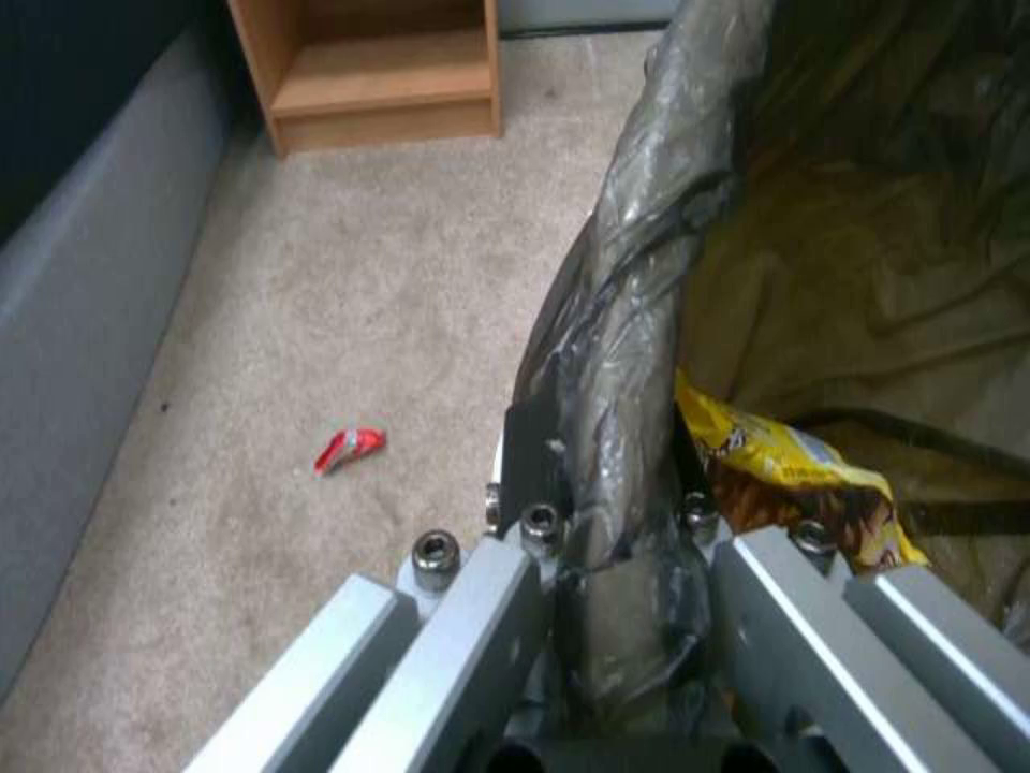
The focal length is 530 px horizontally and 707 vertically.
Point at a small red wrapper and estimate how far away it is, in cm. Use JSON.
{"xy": [350, 448], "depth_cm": 57.9}
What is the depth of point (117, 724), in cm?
44.1
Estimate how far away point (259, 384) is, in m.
0.64
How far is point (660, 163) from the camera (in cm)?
11.6
